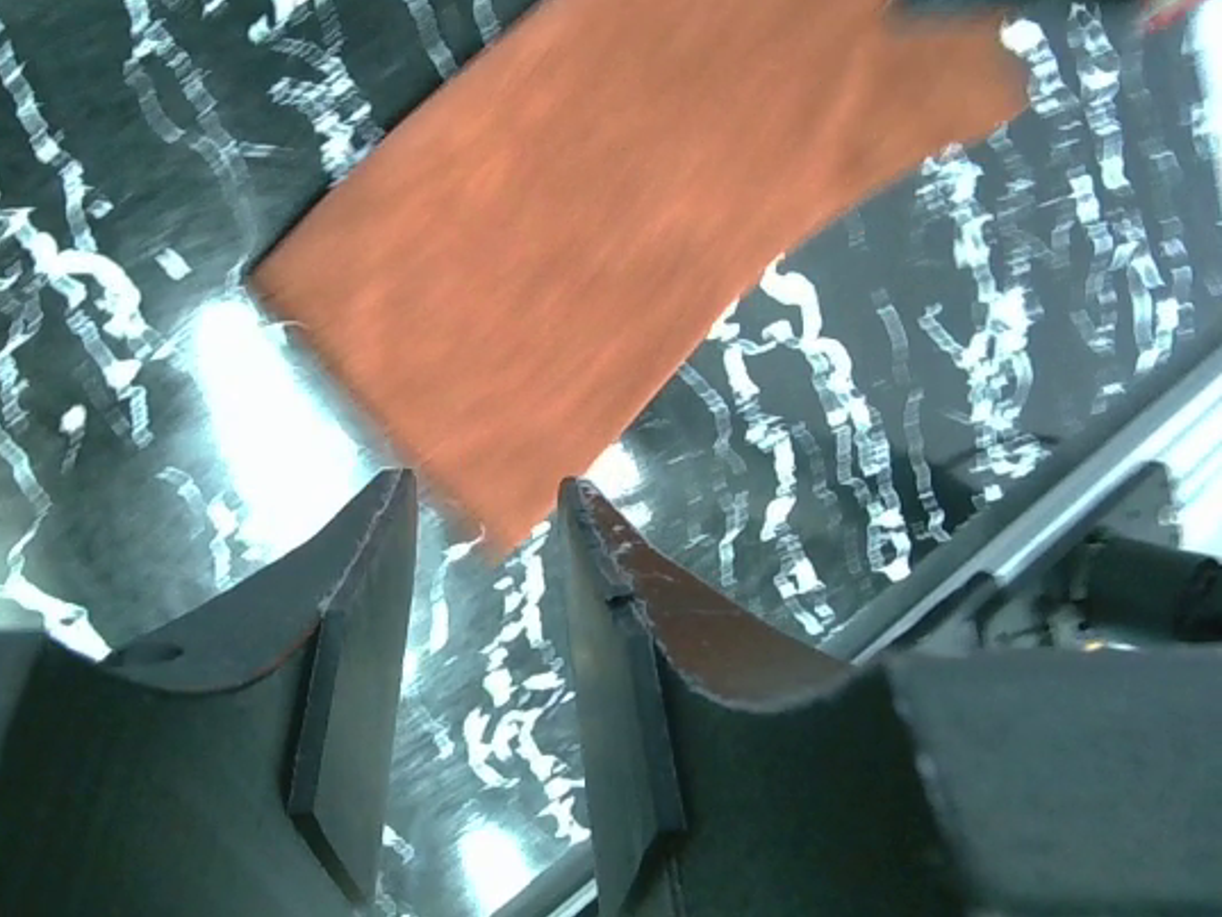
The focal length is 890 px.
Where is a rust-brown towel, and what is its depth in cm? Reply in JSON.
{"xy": [547, 237], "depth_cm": 33.8}
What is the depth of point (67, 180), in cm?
27.7
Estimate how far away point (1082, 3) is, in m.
0.294
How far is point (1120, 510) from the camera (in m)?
0.544
